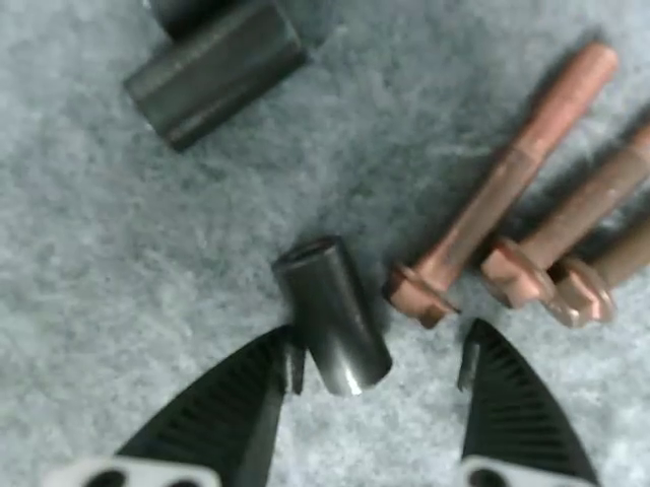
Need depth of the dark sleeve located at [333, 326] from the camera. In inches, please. 4.1 inches
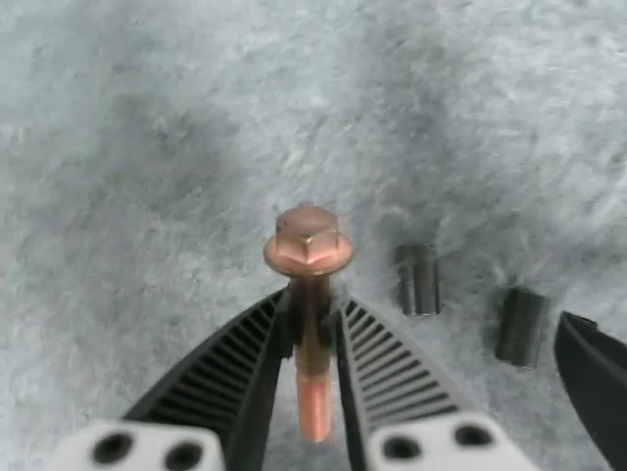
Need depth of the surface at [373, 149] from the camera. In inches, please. 8.9 inches
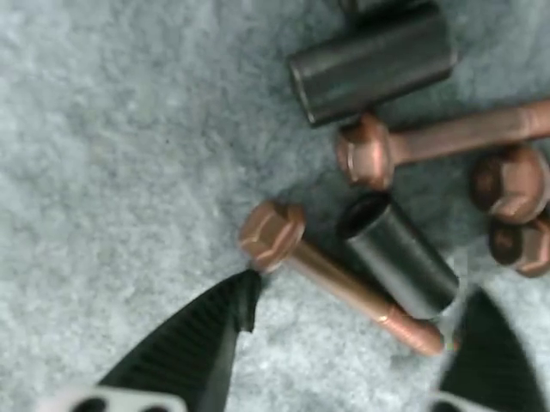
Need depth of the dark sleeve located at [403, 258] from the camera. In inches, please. 3.8 inches
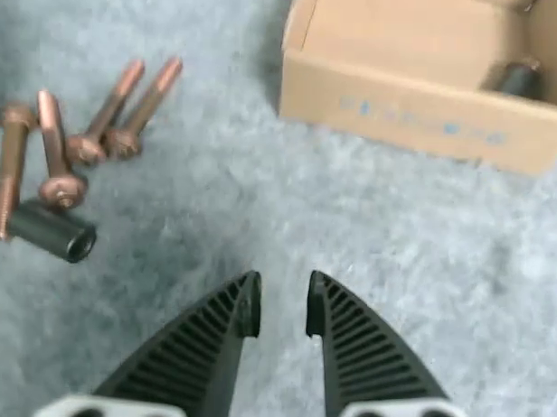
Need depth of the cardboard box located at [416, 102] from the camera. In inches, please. 7.8 inches
